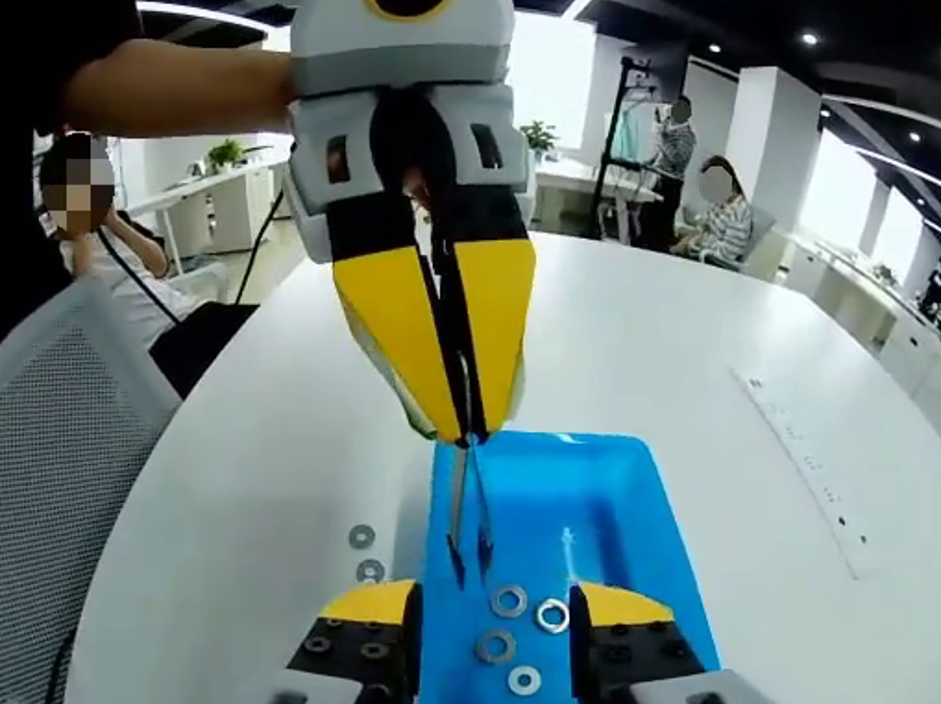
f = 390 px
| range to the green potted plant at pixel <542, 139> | 2510 mm. |
